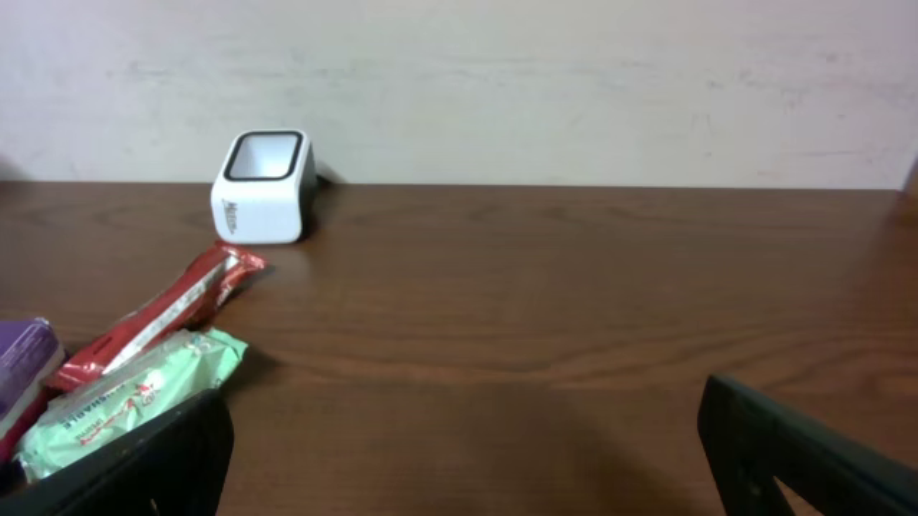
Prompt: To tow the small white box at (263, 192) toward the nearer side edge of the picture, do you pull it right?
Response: no

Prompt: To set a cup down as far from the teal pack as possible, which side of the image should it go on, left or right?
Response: right

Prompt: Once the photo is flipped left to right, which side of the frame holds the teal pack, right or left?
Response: right

